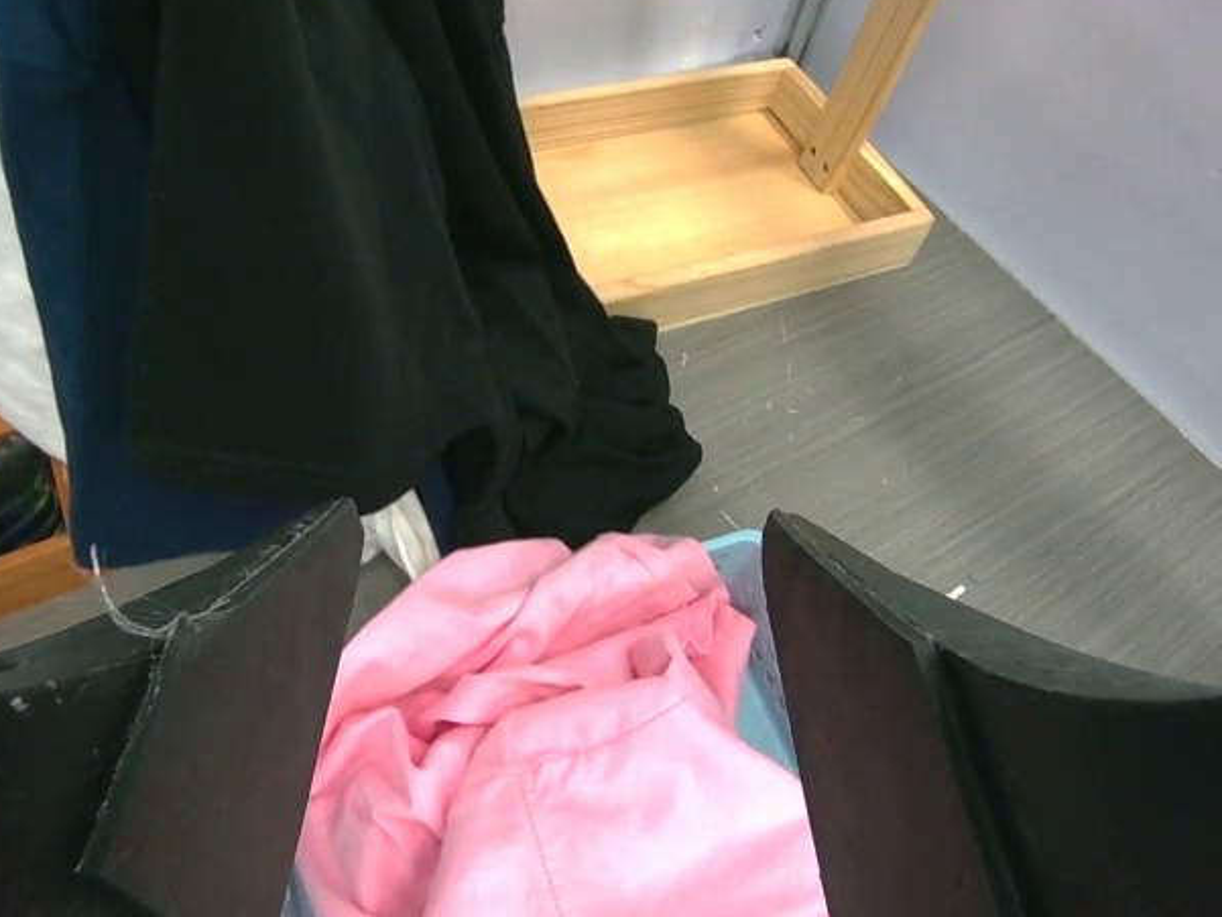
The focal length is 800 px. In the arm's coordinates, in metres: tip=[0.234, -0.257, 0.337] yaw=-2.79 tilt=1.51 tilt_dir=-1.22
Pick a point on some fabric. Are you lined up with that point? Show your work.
Fabric: pixel (533, 753)
Going straight down, the gripper lands at: (501, 786)
Error right in the image ≈ 0.013 m
Error up in the image ≈ 0.014 m
Image right, in the arm's axes = (cos(yaw), sin(yaw)) = (cos(-2.79), sin(-2.79)) = (-0.939, -0.344)
Image up, in the arm's axes = (-sin(yaw), cos(yaw)) = (0.344, -0.939)
Move = error right * image right + error up * image up = 0.013 * (-0.939, -0.344) + 0.014 * (0.344, -0.939) = (-0.007, -0.018) m
New position = tip + move = (0.234, -0.257) + (-0.007, -0.018) = (0.227, -0.275) m
Length of the move = sqrt((-0.007)^2 + (-0.018)^2) = 0.019 m
Lined up (within 0.02 m)? 0.019 < 0.02, so yes
